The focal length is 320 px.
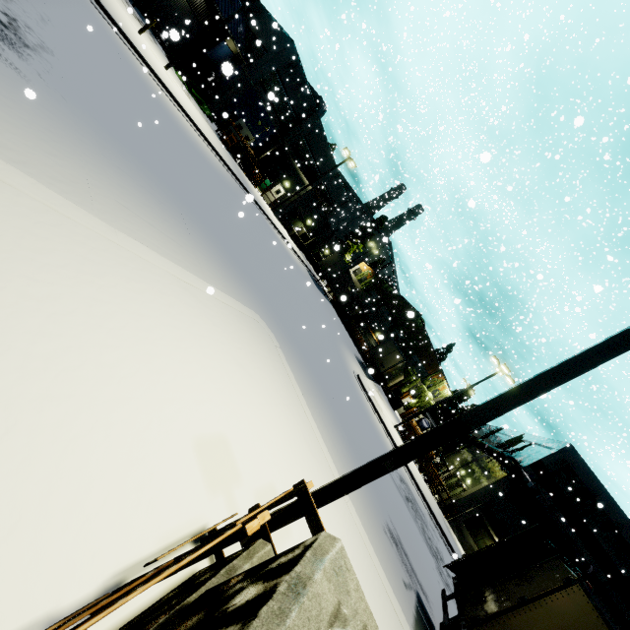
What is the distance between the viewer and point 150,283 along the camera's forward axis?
16.1 ft

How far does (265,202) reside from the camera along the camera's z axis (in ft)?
108

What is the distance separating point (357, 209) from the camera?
240ft

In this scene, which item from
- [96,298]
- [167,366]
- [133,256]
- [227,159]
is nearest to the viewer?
[96,298]

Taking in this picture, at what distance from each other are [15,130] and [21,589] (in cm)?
558

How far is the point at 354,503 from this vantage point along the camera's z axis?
868 cm

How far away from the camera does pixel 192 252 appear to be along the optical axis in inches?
314

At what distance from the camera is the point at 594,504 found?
73.6 feet

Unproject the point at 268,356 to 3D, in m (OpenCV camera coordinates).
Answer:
(-1.19, 1.06, 7.99)

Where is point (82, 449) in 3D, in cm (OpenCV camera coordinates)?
(-194, 112, 262)

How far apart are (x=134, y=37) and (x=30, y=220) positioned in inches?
741

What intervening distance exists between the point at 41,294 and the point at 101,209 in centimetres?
295

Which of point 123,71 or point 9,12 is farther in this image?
point 123,71

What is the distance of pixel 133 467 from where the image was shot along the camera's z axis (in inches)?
117

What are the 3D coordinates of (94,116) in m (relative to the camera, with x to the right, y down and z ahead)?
(-4.99, -4.50, 7.14)

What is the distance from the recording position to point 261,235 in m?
19.8

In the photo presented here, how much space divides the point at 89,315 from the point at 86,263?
0.83 meters

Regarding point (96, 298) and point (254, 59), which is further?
point (254, 59)

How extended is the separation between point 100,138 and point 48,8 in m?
4.98

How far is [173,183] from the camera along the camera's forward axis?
9648 millimetres

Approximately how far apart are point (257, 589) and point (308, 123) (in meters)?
40.2

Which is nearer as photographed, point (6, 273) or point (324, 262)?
point (6, 273)

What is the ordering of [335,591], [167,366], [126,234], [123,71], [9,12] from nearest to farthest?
[335,591] < [167,366] < [126,234] < [9,12] < [123,71]
